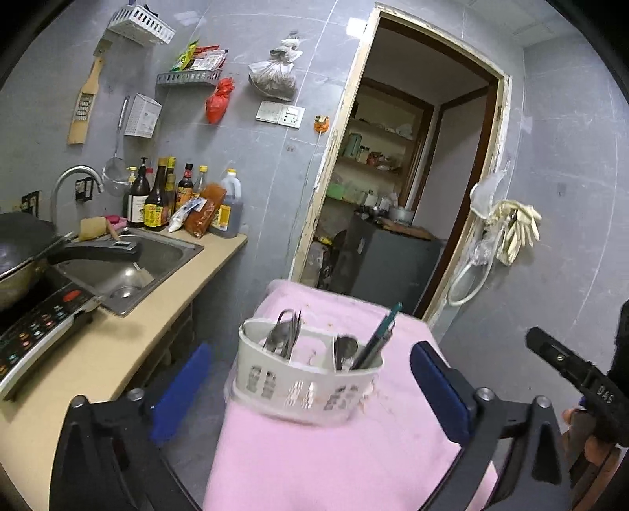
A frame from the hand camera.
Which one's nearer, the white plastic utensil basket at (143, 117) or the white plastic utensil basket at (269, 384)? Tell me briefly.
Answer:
The white plastic utensil basket at (269, 384) is in front.
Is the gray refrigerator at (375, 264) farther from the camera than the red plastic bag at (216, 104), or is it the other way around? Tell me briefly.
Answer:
I think the gray refrigerator.
